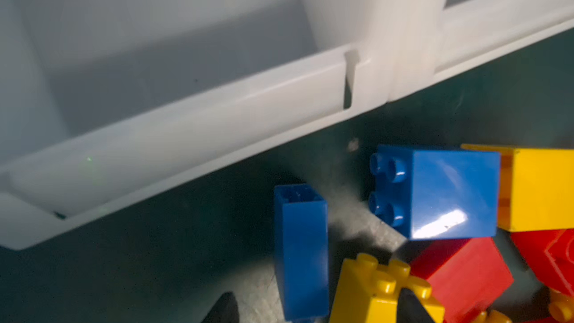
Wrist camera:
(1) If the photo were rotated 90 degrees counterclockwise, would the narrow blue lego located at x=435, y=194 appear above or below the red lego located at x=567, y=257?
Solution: below
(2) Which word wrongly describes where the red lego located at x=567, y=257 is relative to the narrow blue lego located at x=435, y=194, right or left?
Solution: left
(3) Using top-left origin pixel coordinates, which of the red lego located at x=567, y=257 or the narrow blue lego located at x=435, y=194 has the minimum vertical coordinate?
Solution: the narrow blue lego
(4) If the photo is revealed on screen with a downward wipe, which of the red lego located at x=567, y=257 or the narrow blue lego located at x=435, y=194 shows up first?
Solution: the narrow blue lego
